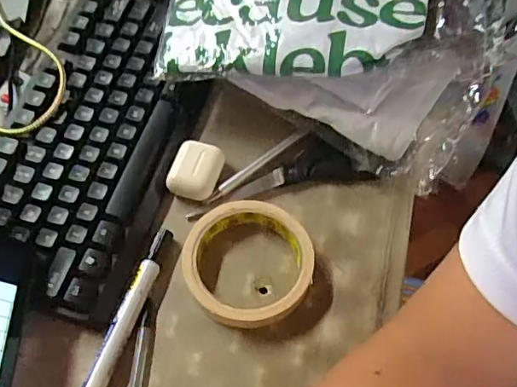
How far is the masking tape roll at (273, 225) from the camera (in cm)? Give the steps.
Edge pixels: (180, 264), (315, 264)
Physical size ≈ 10.0 cm
Apparent size = 315 - 180 = 135 px
Focal length ≈ 520 px
Depth = focal length * physical size / apparent size = 520 * 10.0 / 135 = 38.5 cm
